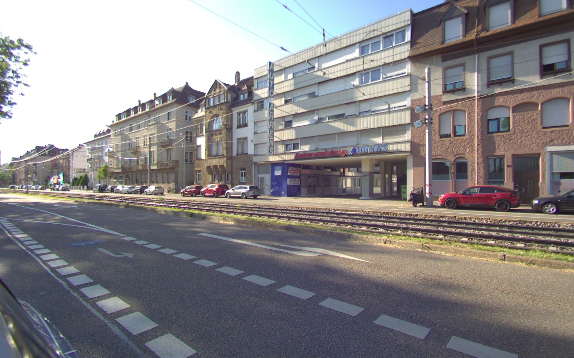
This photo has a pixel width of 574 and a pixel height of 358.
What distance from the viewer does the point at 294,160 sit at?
108 ft

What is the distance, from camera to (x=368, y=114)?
27792 millimetres

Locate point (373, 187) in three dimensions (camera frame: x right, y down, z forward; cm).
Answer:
(916, 90, 3004)

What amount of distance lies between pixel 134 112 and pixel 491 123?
215 ft

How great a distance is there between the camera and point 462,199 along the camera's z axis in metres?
18.5

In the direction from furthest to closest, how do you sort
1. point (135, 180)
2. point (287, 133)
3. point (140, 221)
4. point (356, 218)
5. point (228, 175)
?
point (135, 180)
point (228, 175)
point (287, 133)
point (356, 218)
point (140, 221)

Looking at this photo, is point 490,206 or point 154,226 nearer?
point 154,226

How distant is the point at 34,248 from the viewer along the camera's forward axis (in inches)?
262

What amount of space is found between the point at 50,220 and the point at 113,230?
471 centimetres

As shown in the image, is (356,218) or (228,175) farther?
(228,175)

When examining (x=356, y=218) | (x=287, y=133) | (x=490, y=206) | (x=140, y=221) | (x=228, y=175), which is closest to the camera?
(x=140, y=221)

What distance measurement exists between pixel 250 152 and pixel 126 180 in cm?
4046

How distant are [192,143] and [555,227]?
51.8 metres

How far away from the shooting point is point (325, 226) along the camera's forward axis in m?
10.4

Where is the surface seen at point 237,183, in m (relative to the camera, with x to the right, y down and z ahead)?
(-6.08, 0.65, 40.34)

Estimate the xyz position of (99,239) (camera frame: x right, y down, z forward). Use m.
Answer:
(-4.79, 1.56, 7.80)

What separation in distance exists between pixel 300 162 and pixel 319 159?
2887 millimetres

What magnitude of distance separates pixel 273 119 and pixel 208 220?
25.5m

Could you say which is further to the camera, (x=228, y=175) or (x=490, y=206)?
(x=228, y=175)

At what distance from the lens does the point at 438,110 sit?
23754mm

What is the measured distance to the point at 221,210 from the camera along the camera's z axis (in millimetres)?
18590

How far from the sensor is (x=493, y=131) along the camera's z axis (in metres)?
21.5

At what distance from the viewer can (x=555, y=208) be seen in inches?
613
